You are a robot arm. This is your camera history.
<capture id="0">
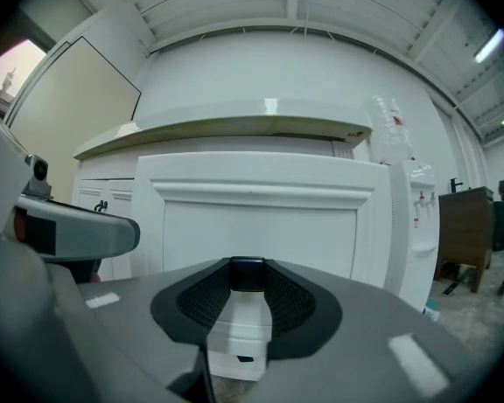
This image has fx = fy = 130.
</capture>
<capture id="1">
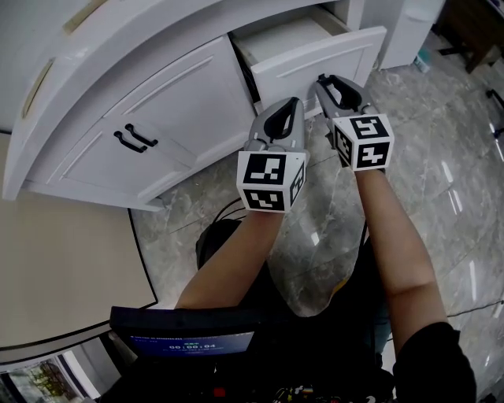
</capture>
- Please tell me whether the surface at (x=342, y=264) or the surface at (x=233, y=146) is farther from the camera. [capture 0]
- the surface at (x=233, y=146)
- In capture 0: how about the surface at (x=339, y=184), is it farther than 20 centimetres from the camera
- no
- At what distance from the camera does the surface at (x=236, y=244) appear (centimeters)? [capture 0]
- 12.4 centimetres
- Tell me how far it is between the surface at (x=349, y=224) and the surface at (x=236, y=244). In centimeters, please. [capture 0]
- 11.9 centimetres
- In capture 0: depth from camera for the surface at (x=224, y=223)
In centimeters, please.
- 12.5 centimetres
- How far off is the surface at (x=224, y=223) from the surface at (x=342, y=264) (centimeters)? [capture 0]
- 13.2 centimetres
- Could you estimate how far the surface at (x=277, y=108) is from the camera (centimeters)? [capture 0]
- 19.3 centimetres
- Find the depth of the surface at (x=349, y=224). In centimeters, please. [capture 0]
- 11.9 centimetres
